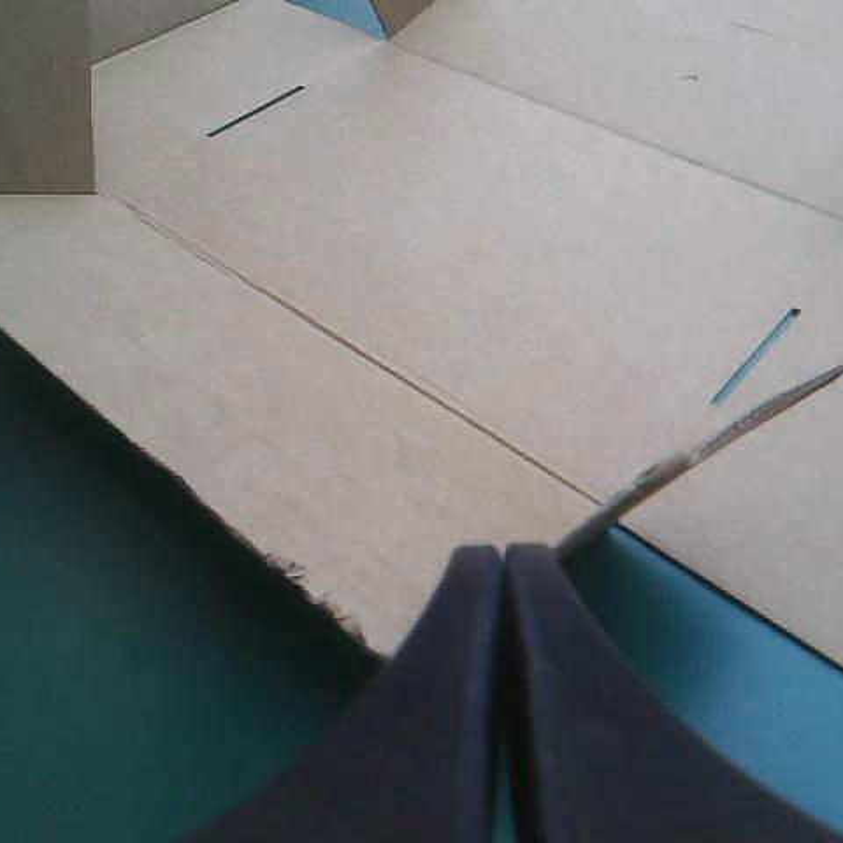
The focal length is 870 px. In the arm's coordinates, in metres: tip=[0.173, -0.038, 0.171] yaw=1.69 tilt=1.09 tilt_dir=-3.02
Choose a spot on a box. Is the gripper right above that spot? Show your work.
Box: pixel (524, 246)
Spot straight below the gripper: below the image
Error right in the image ≈ 0.011 m
Error up in the image ≈ 0.234 m
Image right, in the arm's axes = (cos(yaw), sin(yaw)) = (cos(1.69), sin(1.69)) = (-0.119, 0.993)
Image up, in the arm's axes = (-sin(yaw), cos(yaw)) = (-0.993, -0.119)
Move = error right × image right + error up × image up = 0.011 × (-0.119, 0.993) + 0.234 × (-0.993, -0.119) = (-0.234, -0.017) m
New position = tip + move = (0.173, -0.038) + (-0.234, -0.017) = (-0.061, -0.055) m
Length of the move = √((-0.234)² + (-0.017)²) = 0.235 m
Lined up (within 0.02 m)? 0.235 ≥ 0.02, so no
